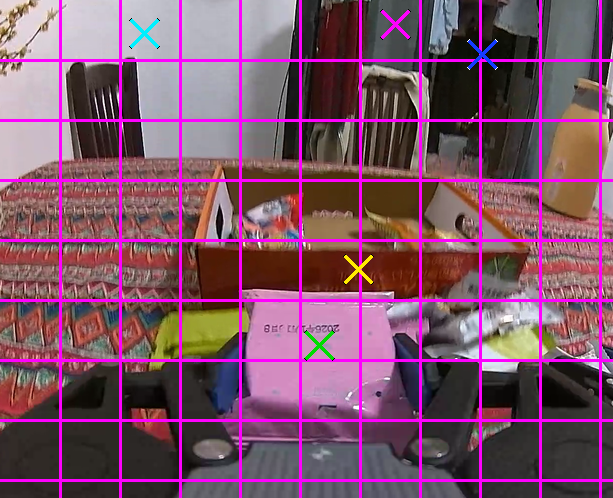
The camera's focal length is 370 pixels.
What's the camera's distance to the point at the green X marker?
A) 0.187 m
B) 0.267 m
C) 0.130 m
C
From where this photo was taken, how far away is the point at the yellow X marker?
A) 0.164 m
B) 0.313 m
B
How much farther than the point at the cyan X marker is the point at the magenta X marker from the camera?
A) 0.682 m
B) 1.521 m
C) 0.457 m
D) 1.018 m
A
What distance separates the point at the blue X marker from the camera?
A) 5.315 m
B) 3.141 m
B
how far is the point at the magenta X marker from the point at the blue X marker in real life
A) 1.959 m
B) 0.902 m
A
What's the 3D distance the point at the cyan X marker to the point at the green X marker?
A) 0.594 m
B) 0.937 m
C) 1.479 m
C
